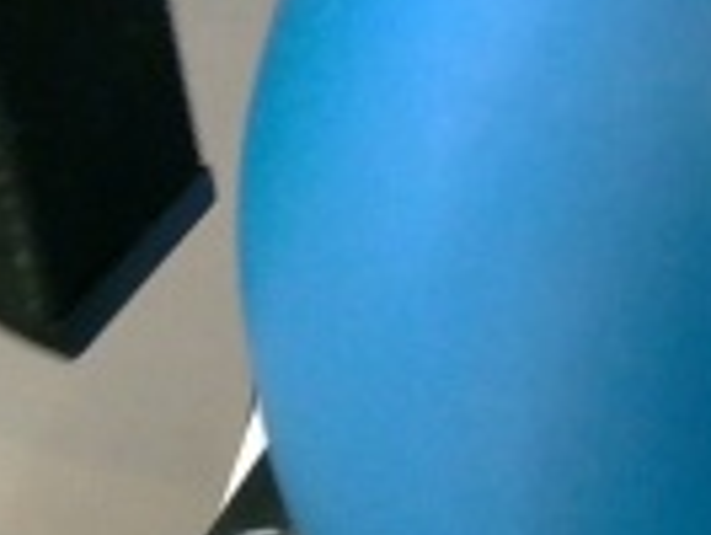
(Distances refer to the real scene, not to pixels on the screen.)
### I'm wondering how far the spot at (243, 398) is from the spot at (628, 377). No need to be exact. Reply in plain English.
It comes to 1174 mm.

### What distance is the spot at (590, 88) from the camera at? No need to be exact. Reply in plain English.
The depth is 47 mm.

### For this image, determine the depth of the spot at (617, 120). No need to be exact. Reply in plain English.
I'd estimate 47 mm.

### Range to the spot at (467, 13)? No need to be exact. Reply in plain English.
Looks like 50 mm.

### Of the two, the spot at (628, 377) and the spot at (173, 115), which one is farther back? Reply in plain English.
the spot at (173, 115)

### Give me the depth of the spot at (259, 40). No need to be exact. Reply in plain English.
1551 mm.

